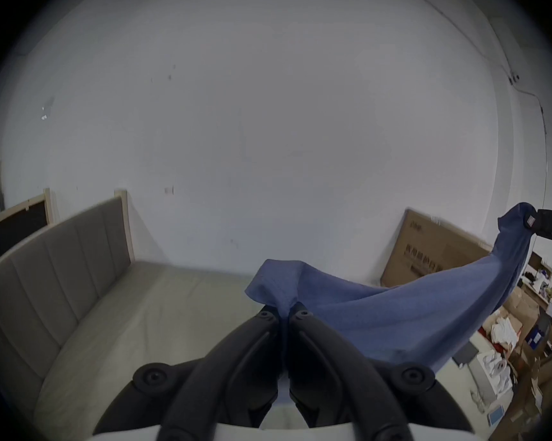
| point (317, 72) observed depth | 62.4 cm |
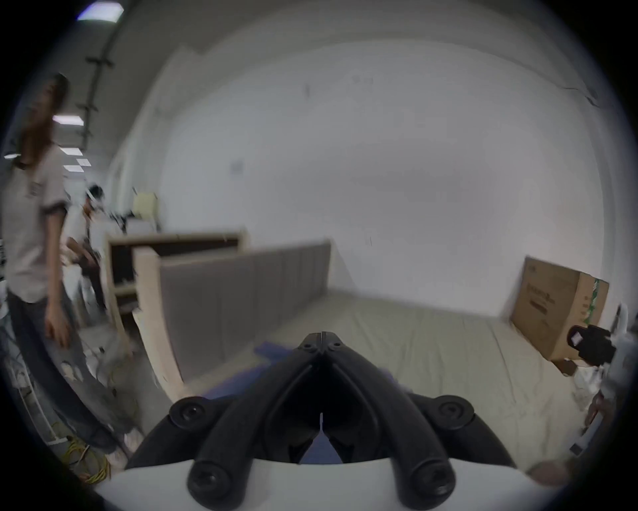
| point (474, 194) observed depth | 96.3 cm |
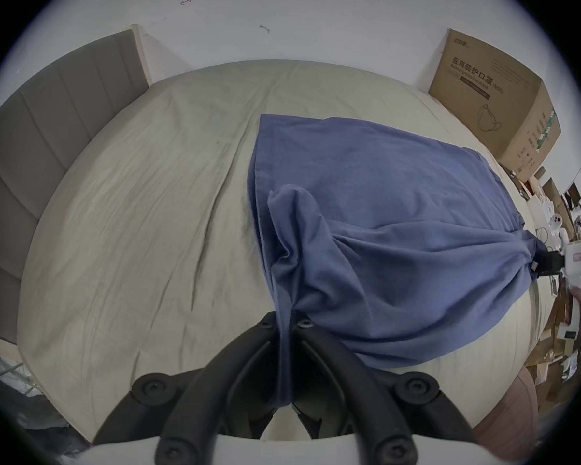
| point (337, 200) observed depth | 18.5 cm |
